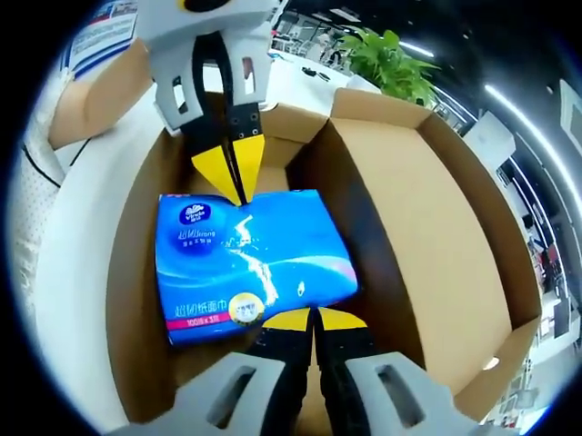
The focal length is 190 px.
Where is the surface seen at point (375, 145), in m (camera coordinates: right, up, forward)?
(0.068, 0.076, 0.173)

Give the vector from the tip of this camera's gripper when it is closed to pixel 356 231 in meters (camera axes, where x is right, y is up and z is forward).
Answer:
(0.027, 0.048, 0.018)

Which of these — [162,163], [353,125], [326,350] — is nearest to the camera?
[326,350]

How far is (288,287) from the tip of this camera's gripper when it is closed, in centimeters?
3.3

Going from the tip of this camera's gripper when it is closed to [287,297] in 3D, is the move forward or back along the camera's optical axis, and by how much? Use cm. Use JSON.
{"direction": "back", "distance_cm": 2.1}

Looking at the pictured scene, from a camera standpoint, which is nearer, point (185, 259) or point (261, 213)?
point (185, 259)

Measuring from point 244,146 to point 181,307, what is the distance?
0.10 metres

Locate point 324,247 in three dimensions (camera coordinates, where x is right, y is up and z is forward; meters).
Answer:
(0.012, -0.018, 0.131)

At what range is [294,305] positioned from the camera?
0.11 metres

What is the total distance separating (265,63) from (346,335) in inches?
6.20

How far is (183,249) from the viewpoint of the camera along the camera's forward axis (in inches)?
3.86

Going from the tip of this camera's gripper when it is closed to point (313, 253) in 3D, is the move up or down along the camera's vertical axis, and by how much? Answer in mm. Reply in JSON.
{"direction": "up", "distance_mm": 34}

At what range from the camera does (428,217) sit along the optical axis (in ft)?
0.44

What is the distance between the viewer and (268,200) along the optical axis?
14.1 cm

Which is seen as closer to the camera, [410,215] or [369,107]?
[410,215]

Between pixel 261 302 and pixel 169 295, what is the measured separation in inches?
2.20

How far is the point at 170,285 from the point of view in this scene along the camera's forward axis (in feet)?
0.28

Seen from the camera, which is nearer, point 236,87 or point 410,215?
point 236,87

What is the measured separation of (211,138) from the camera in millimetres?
97

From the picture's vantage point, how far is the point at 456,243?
0.412 feet

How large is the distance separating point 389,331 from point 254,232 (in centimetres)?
11.1

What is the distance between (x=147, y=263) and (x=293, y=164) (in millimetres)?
202

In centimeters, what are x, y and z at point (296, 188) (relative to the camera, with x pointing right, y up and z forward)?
(-1.4, 4.1, 23.7)

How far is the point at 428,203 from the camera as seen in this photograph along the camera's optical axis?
5.69 inches

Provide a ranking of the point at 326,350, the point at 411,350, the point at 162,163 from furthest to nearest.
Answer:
the point at 162,163 > the point at 411,350 > the point at 326,350

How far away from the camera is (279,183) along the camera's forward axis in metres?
0.23

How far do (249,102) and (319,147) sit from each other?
0.12m
